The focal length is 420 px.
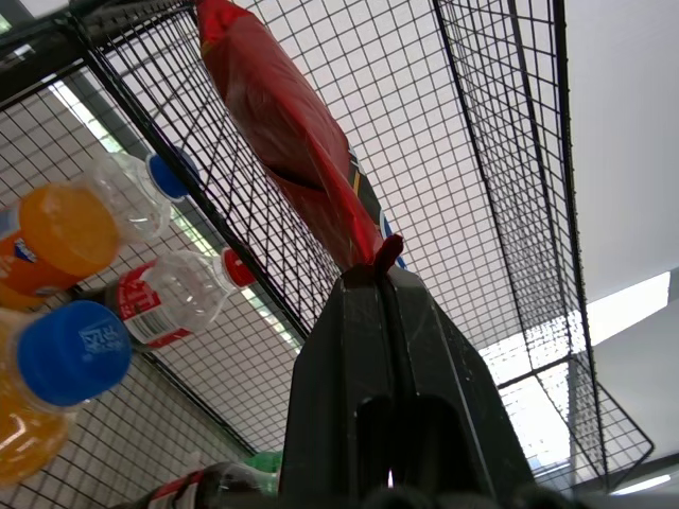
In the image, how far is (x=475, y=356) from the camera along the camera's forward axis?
2.76 inches

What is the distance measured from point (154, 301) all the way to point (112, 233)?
0.05 m

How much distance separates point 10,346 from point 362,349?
137 millimetres

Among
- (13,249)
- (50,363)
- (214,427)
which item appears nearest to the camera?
(50,363)

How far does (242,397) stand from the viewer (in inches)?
21.89

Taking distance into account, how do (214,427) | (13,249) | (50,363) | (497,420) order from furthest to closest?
(214,427) > (13,249) > (50,363) > (497,420)

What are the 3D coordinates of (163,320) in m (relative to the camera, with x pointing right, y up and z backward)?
(-0.124, -0.046, -0.293)

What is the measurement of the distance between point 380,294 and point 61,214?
0.825 feet

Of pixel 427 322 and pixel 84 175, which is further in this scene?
pixel 84 175

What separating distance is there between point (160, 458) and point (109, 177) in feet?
0.86

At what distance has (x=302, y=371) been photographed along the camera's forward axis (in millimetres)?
67

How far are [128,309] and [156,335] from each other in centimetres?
2.7

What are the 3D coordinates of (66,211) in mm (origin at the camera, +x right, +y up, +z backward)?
(-169, 28, -256)

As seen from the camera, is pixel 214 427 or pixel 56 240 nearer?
pixel 56 240

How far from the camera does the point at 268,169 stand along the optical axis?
11.6 cm

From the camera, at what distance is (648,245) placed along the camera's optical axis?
77.2 cm

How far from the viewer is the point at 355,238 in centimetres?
9.4

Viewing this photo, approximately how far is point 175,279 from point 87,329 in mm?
156

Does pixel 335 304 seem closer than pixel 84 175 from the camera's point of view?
Yes

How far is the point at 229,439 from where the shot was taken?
498 mm

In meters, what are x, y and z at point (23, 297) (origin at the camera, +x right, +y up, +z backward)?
(-0.202, -0.026, -0.264)

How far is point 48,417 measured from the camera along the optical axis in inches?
6.09

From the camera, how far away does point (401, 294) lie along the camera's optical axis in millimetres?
77
